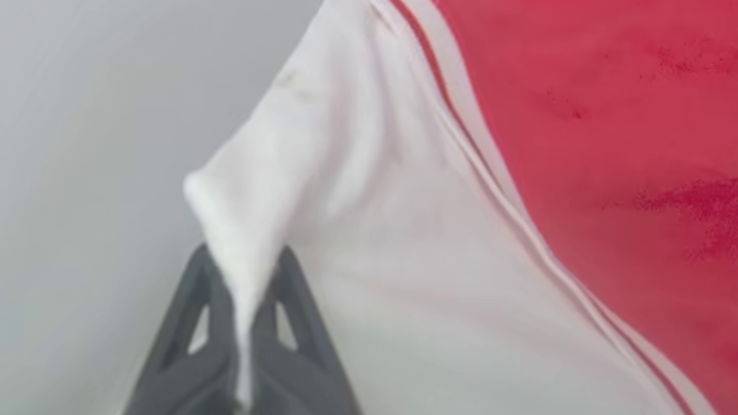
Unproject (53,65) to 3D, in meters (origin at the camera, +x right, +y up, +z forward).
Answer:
(-0.190, 0.086, 0.397)

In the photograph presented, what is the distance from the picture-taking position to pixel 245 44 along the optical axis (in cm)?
46.8

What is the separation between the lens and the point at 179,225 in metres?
0.522

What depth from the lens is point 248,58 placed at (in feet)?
1.562

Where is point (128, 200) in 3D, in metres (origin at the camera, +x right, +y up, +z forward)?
(-0.174, 0.005, 0.484)

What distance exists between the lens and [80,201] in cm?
46.1

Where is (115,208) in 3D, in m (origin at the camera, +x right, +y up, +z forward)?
(-0.183, -0.001, 0.482)

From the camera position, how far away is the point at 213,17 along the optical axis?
1.454ft

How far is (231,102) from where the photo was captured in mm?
488

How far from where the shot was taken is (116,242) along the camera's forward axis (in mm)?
499

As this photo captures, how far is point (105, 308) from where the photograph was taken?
0.528 metres

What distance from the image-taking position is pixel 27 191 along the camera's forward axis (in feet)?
1.424
